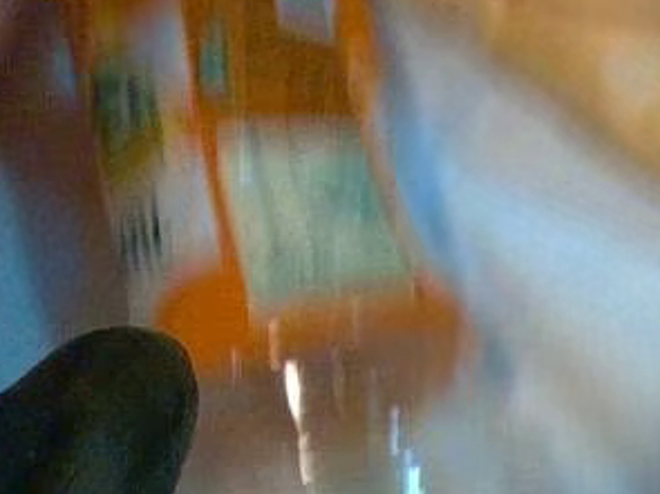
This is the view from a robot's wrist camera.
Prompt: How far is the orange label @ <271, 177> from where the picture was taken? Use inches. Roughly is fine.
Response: 5 inches.

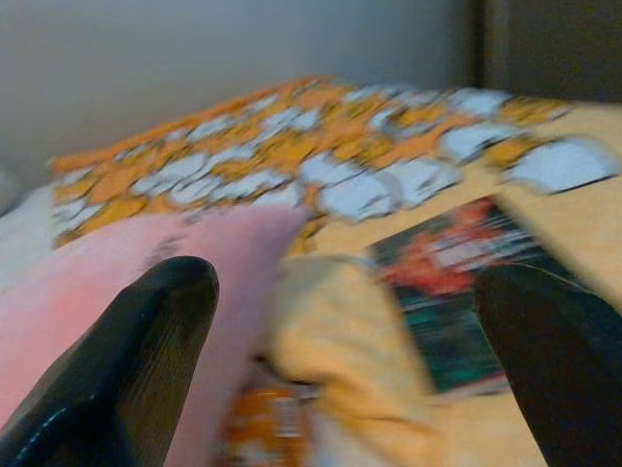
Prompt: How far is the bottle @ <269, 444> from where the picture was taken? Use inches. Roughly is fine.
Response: 10 inches.

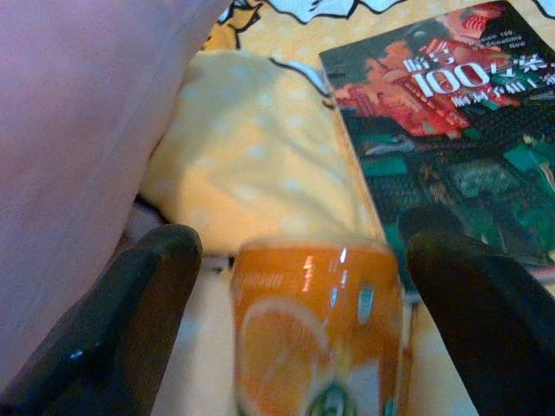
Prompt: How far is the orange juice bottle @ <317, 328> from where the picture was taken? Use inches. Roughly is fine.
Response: 4 inches.

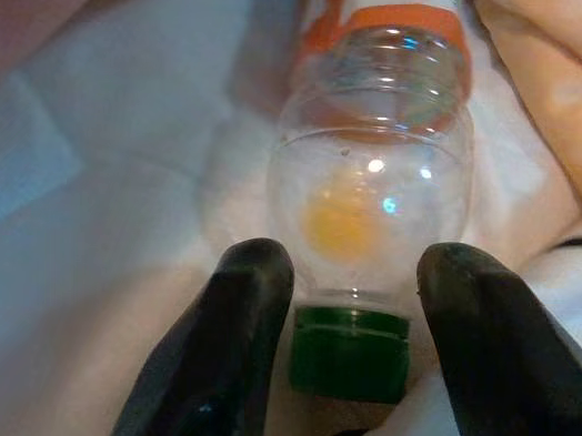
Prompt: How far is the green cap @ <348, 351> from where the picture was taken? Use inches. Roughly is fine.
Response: 4 inches.

